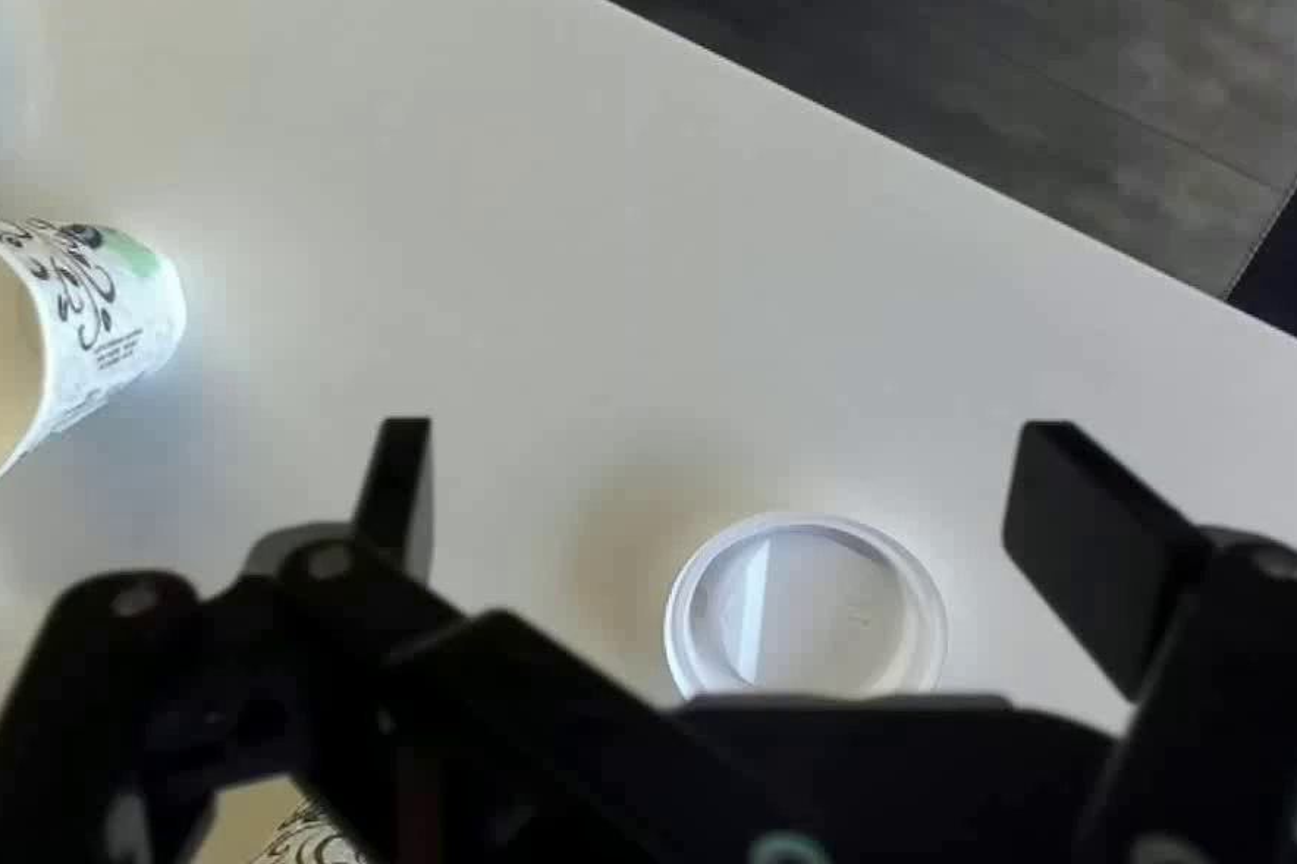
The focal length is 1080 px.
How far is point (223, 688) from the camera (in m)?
0.11
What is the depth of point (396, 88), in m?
0.38
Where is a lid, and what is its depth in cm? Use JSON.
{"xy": [804, 608], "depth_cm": 38.6}
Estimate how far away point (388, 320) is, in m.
0.39
